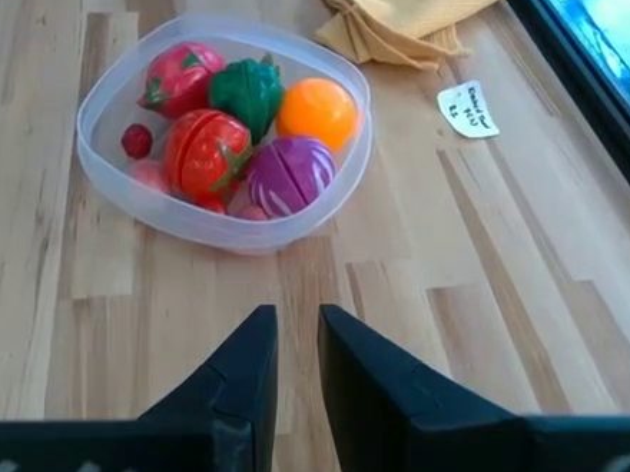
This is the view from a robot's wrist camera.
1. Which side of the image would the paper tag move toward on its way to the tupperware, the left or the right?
left
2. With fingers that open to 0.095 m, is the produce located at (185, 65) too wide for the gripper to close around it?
nope
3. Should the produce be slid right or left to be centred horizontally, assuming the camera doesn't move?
right
